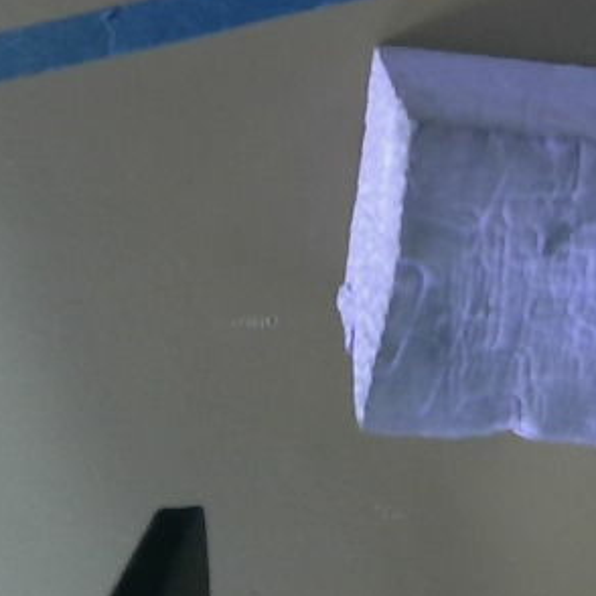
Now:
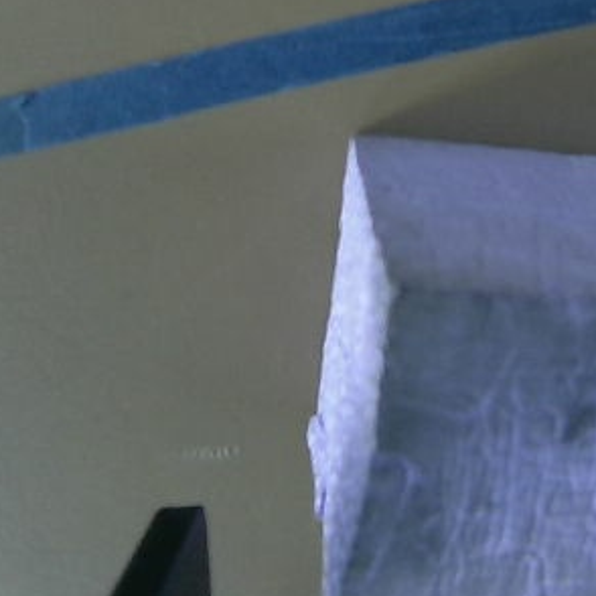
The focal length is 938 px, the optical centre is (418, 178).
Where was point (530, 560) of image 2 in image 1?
[519, 356]
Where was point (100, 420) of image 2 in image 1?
[164, 291]
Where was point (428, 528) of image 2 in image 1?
[440, 325]
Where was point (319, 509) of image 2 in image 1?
[349, 346]
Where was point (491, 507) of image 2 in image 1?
[488, 310]
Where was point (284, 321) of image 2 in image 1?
[318, 206]
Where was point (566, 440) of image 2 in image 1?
[546, 254]
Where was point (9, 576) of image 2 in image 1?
[83, 430]
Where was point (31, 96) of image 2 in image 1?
[116, 10]
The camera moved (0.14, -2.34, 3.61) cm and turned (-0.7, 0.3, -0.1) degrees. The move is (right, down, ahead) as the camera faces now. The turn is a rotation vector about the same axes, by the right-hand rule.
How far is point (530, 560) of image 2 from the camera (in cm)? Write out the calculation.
Match in image 1: (519, 356)
Lens distortion: small
Without the rotation = (519, 356) rotated by (0.7, -0.3, 0.1) degrees = (514, 344)
Disparity in y = 344 - 560 = -216 px
Pixels from centre = 344 - 178 = 166 px
Depth = (focal length * move down - pixels from centre * move ahead) / disparity = (938 * (-2.34) - 166 * 3.61) / (-216) = (-2194.92 - 599.26) / (-216) = -2794.18 / (-216) = 12.9 cm
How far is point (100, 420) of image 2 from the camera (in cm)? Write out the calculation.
Match in image 1: (164, 291)
Lens distortion: small
Without the rotation = (164, 291) rotated by (0.7, -0.3, 0.1) degrees = (159, 279)
Disparity in y = 279 - 420 = -141 px
Pixels from centre = 279 - 178 = 101 px
Depth = (focal length * move down - pixels from centre * move ahead) / disparity = (938 * (-2.34) - 101 * 3.61) / (-141) = (-2194.92 - 364.61) / (-141) = -2559.53 / (-141) = 18.2 cm
